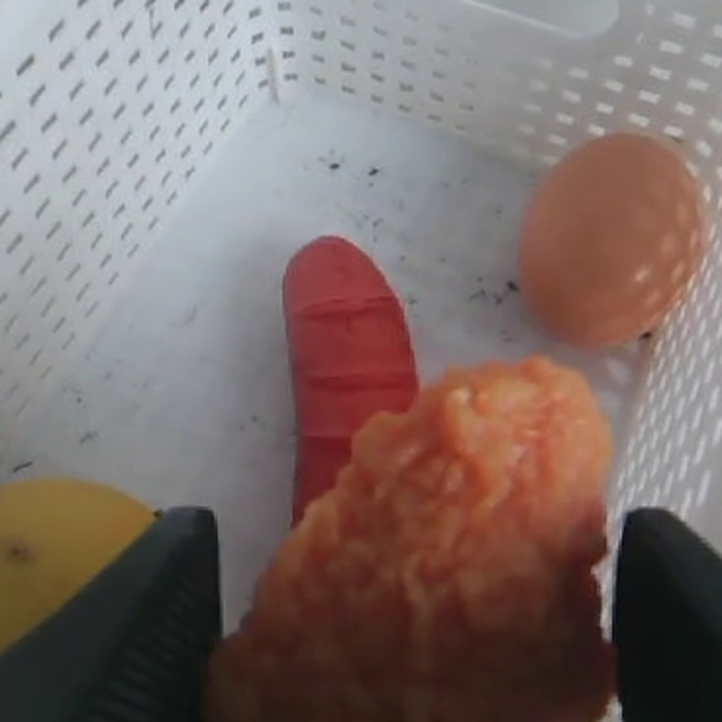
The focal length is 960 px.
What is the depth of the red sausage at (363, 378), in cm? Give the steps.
Real span ≈ 2.7 cm
Endpoints: (294, 381), (417, 376)
Span in pixels = √((417 − 294)² + (381 − 376)²) = 123 px
Depth = focal length × real span / span in pixels = 960 × 2.7 / 123 = 21.1 cm
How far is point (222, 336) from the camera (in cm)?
23.4
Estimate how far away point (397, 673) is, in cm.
8.4
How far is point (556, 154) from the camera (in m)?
0.258
